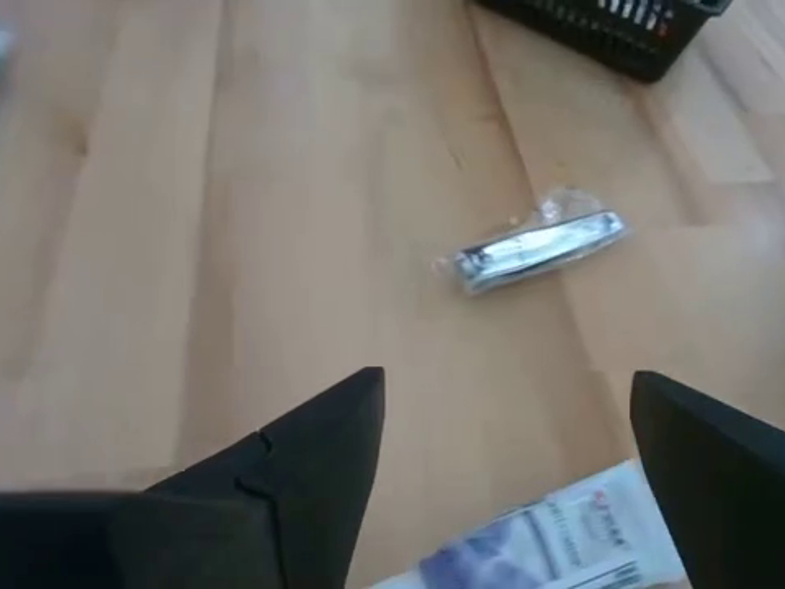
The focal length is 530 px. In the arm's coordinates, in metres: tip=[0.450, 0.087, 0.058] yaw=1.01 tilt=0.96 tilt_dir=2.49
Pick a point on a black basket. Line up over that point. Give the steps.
Black basket: at (633, 33)
Where the gripper would land: (474, 479)
Offset right in the picture ≈ 0.082 m
Offset up in the picture ≈ 0.223 m
Picture right, in the arm's axes = (cos(yaw), sin(yaw)) = (cos(1.01), sin(1.01)) = (0.532, 0.847)
Picture up, in the arm's axes = (-sin(yaw), cos(yaw)) = (-0.847, 0.532)
Move = offset right × picture right + offset up × picture up = 0.082 × (0.532, 0.847) + 0.223 × (-0.847, 0.532) = (-0.145, 0.188) m
New position = tip + move = (0.450, 0.087) + (-0.145, 0.188) = (0.305, 0.275) m
Length of the move = √((-0.145)² + 0.188²) = 0.237 m
Lined up before the move (within 0.02 m)? 0.237 ≥ 0.02, so no
